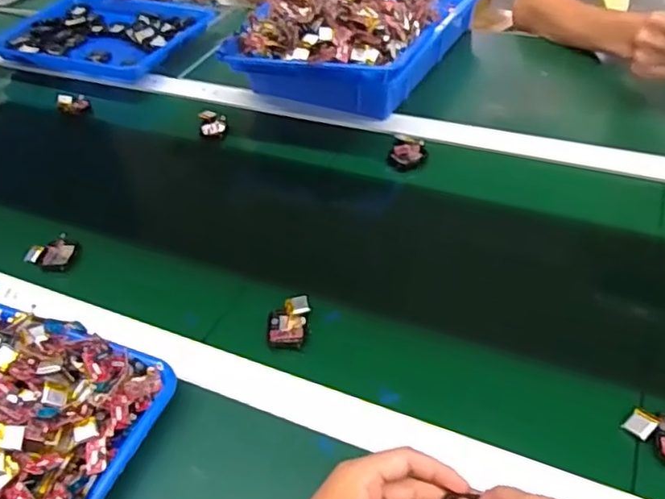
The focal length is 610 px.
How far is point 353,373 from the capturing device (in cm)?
56.5

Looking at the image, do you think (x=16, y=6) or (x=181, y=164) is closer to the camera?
(x=16, y=6)

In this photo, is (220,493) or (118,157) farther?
(118,157)

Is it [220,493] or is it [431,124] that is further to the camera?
[431,124]

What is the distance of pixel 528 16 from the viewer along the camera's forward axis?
0.972 meters

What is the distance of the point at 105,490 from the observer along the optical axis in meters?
0.430

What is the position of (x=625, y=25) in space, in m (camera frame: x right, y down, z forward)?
(0.369, -0.283, 0.829)

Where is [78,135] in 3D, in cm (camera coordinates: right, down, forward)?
(-57.3, -25.3, 133.9)

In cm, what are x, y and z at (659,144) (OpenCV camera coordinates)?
(40.3, -12.8, 80.4)

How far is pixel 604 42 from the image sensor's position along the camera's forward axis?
86.5 centimetres

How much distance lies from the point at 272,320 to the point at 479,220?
1.311 feet

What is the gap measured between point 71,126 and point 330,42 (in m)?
0.804

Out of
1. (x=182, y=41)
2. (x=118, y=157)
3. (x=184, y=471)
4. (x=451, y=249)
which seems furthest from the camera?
(x=118, y=157)

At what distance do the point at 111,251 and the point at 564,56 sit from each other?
73.6 cm

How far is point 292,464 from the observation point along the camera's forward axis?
49.5cm

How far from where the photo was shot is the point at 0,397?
17.33 inches

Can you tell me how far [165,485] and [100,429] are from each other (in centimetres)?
6.7

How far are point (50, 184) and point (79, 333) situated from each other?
953 millimetres

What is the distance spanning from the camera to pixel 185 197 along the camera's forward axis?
1.533 meters

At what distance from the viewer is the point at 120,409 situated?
47.6 centimetres

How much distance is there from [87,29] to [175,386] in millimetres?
745

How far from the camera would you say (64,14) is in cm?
105.9

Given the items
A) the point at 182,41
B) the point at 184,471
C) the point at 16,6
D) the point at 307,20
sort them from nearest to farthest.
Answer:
the point at 184,471
the point at 307,20
the point at 182,41
the point at 16,6
